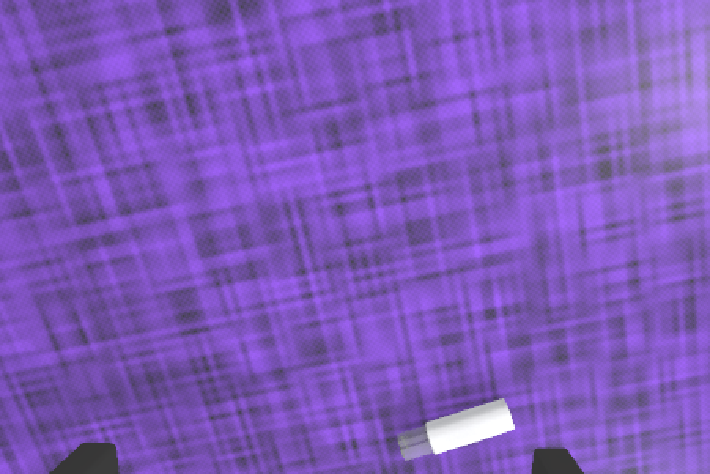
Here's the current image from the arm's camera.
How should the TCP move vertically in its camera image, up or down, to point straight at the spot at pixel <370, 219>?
Up
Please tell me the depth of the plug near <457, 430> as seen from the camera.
22.7 cm
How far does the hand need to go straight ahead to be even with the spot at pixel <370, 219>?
10.7 cm
